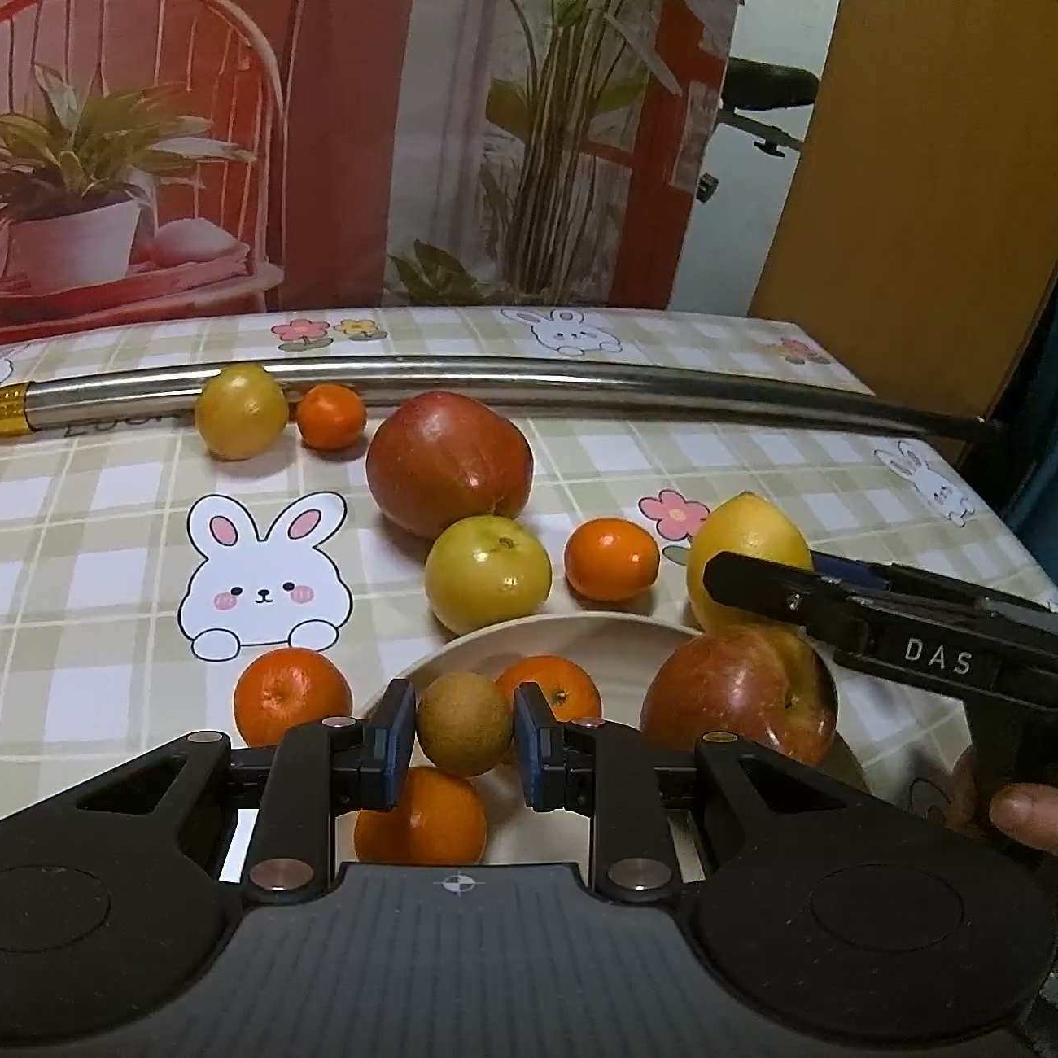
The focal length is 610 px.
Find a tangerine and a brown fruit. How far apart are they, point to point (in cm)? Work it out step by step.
Tangerine: pixel (609, 556), depth ≈ 24.2 cm
Brown fruit: pixel (447, 461), depth ≈ 23.5 cm
Difference in the image plane ≈ 7.5 cm
Depth difference = 24.2 − 23.5 = 0.7 cm
Total distance = √(difference in the image plane² + depth difference²) = √(7.5² + 0.7²) = 7.5 cm
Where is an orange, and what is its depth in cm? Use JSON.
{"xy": [284, 688], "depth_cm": 17.7}
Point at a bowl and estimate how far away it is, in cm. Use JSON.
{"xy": [618, 648], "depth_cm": 21.6}
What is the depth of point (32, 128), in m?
0.358
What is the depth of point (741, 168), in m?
0.807
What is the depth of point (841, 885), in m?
0.051
